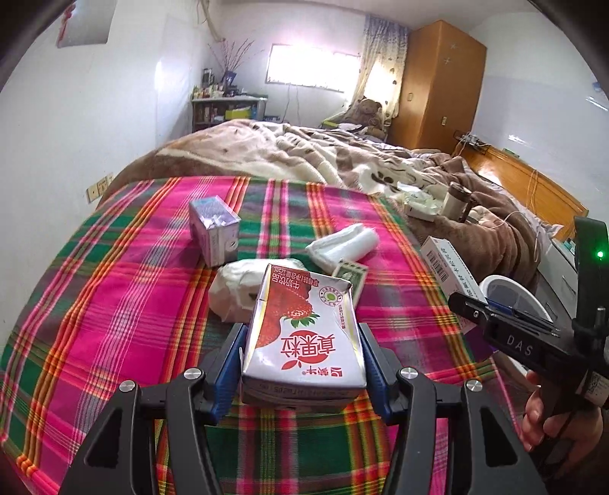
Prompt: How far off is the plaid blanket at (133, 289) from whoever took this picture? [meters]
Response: 0.199

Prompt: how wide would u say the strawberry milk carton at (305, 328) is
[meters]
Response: 0.049

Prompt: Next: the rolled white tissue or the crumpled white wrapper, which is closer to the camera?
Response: crumpled white wrapper

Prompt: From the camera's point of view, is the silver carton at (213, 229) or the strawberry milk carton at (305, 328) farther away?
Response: silver carton

